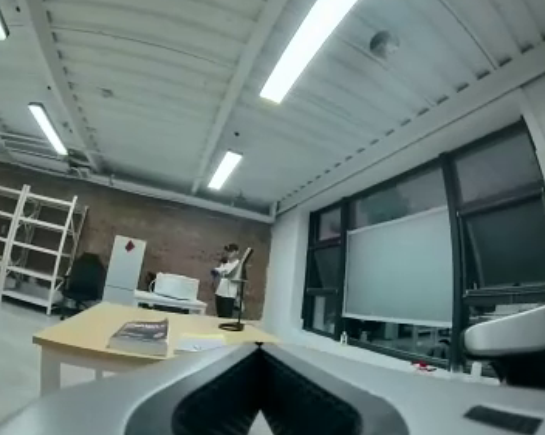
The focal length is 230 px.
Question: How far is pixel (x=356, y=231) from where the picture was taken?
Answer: Depth: 132.8 in.

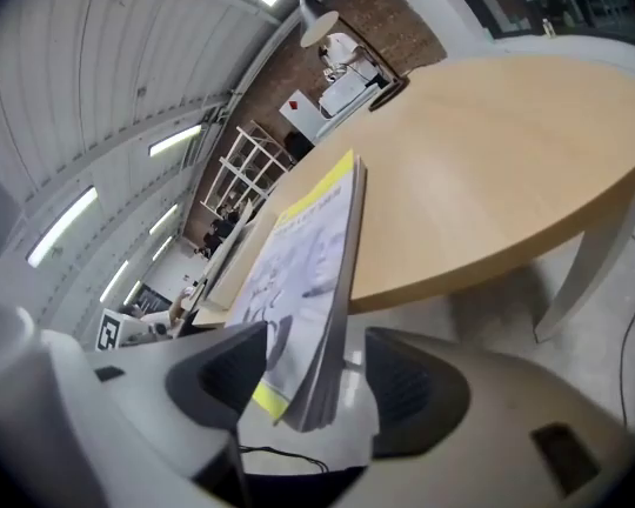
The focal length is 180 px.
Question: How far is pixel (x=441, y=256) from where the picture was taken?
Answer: Depth: 3.5 in.

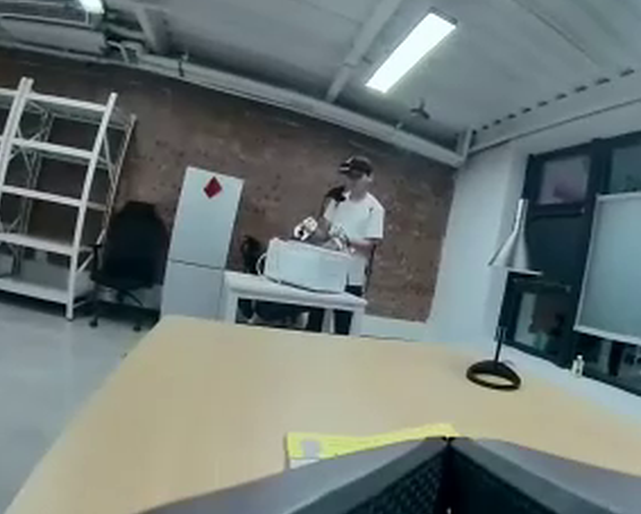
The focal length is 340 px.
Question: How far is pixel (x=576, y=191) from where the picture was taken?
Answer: Depth: 104.3 in.

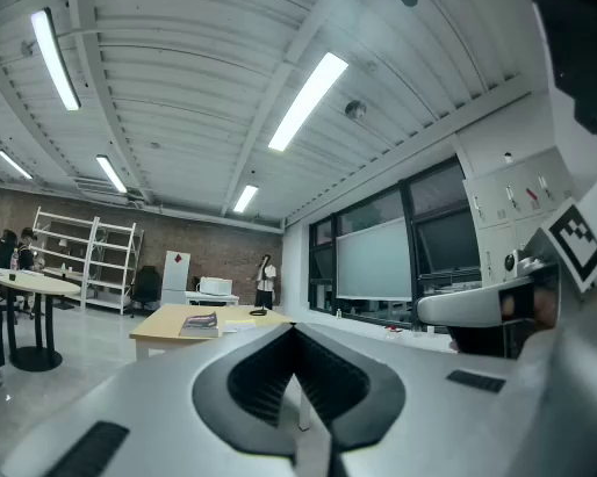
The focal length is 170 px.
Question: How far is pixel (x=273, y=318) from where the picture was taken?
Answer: Depth: 51.5 in.

